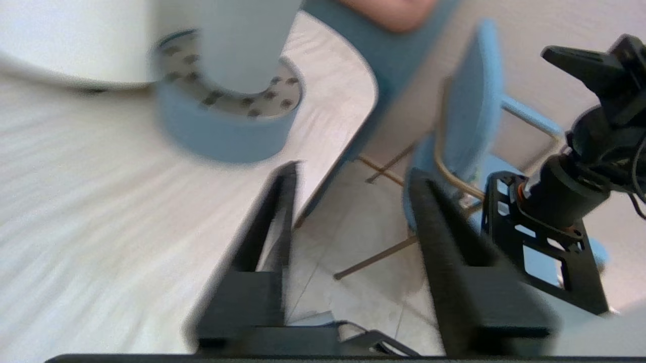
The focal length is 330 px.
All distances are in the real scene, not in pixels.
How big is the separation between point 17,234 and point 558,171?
549mm

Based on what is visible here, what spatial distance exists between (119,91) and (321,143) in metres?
0.20

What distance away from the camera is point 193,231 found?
0.794ft

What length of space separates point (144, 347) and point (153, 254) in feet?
0.19

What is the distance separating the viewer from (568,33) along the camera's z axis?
1019 millimetres

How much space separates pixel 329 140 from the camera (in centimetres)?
36.5

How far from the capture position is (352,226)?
1312 mm

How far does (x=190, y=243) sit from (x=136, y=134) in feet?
0.38

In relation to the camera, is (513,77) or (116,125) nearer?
(116,125)

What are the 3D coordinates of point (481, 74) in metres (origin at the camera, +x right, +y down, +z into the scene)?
(0.341, -0.239, 0.710)

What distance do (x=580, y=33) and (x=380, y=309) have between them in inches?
42.57

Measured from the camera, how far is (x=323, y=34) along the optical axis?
0.53m

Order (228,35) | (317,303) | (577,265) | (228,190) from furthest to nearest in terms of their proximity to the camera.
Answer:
1. (317,303)
2. (577,265)
3. (228,190)
4. (228,35)

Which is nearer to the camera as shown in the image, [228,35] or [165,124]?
[228,35]

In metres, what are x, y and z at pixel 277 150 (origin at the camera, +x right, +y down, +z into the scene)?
(-0.043, -0.032, 0.312)

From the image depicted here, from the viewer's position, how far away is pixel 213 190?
0.888 feet

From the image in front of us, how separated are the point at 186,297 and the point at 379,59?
3.808 ft

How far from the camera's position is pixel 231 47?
0.785ft

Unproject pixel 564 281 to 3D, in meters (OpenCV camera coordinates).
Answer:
(0.308, 0.122, 0.419)

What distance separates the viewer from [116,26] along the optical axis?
0.795ft

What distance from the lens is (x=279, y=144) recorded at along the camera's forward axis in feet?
1.01

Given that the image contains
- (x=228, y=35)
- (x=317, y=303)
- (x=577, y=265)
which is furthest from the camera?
(x=317, y=303)

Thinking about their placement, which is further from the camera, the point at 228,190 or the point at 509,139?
the point at 509,139
